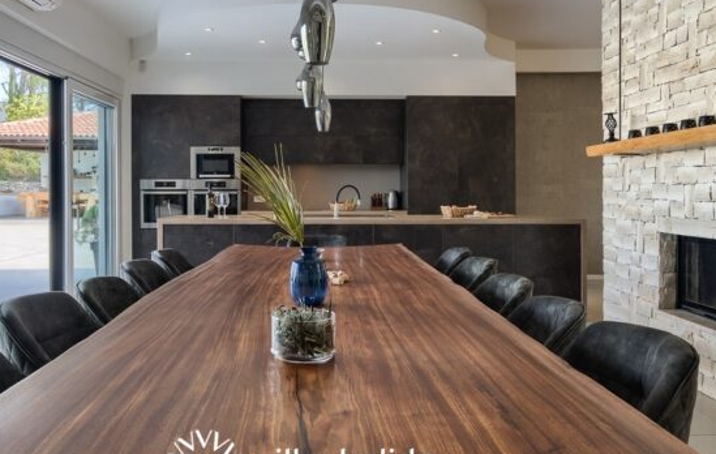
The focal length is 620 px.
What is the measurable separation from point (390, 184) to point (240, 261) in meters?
4.77

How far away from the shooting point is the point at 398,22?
18.1 feet

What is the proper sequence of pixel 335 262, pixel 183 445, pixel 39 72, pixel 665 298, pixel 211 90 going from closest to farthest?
pixel 183 445
pixel 335 262
pixel 665 298
pixel 39 72
pixel 211 90

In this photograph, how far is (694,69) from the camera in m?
3.81

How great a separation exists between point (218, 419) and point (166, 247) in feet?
15.9

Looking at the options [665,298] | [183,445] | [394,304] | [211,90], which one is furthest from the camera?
[211,90]

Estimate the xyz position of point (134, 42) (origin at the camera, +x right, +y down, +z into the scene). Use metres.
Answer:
(-2.56, -2.12, 6.90)

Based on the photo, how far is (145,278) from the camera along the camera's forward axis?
298 cm

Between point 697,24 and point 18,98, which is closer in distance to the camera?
point 697,24

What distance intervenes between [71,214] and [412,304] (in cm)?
432

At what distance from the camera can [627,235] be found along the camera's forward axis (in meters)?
4.56

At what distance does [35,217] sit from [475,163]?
4718 mm

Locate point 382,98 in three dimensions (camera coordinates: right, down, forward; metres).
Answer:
(0.29, -1.52, 7.38)

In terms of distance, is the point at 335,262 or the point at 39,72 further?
the point at 39,72

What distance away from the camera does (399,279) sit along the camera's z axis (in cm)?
267

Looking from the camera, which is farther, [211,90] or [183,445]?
[211,90]

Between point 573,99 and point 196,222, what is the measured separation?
5174mm

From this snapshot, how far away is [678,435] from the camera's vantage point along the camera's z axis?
1376mm

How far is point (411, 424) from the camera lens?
1.00 m

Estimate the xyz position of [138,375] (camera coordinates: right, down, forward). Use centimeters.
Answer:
(-44, 30, 123)

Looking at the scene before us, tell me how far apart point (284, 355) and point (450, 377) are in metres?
0.36

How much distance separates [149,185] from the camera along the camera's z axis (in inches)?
276

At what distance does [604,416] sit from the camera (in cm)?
106
